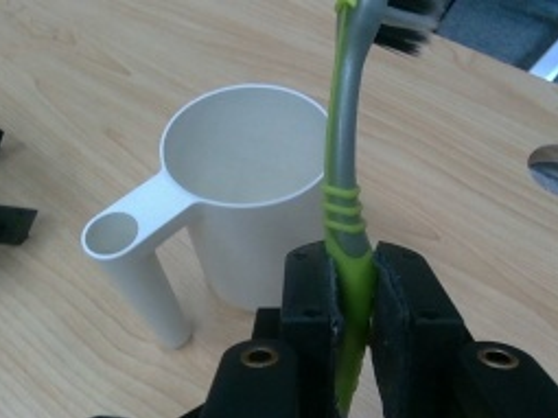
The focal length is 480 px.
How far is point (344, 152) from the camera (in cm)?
8.7
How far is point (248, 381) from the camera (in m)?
0.066
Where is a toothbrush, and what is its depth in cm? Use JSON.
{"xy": [344, 165], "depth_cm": 8.8}
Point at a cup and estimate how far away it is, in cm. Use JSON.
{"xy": [246, 165], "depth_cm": 25.1}
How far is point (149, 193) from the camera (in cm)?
18.2
